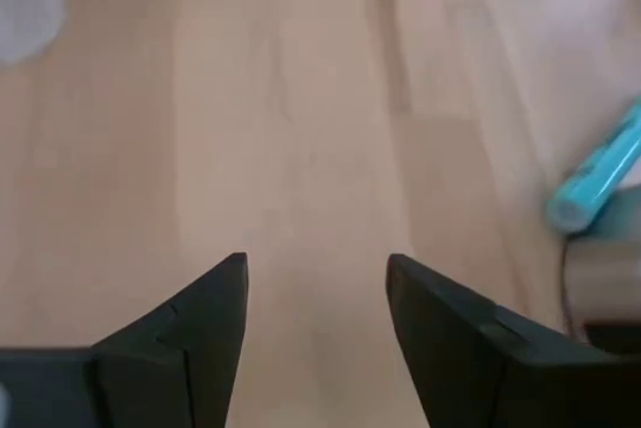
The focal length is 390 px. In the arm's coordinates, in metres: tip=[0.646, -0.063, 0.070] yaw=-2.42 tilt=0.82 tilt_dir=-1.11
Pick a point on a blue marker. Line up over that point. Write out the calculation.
Blue marker: at (582, 195)
Spot straight below the gripper: (279, 305)
Gap right in the picture: about 0.141 m
Gap up in the picture: about 0.054 m
Picture right, in the arm's axes = (cos(yaw), sin(yaw)) = (cos(-2.42), sin(-2.42)) = (-0.751, -0.661)
Picture up, in the arm's axes = (-sin(yaw), cos(yaw)) = (0.661, -0.751)
Move = gap right * picture right + gap up * picture up = 0.141 * (-0.751, -0.661) + 0.054 * (0.661, -0.751) = (-0.070, -0.134) m
Goal = tip + move = (0.646, -0.063) + (-0.070, -0.134) = (0.576, -0.197) m
Length of the move = sqrt((-0.070)^2 + (-0.134)^2) = 0.151 m
Lined up to begin with (within 0.02 m)? 0.151 >= 0.02, so no
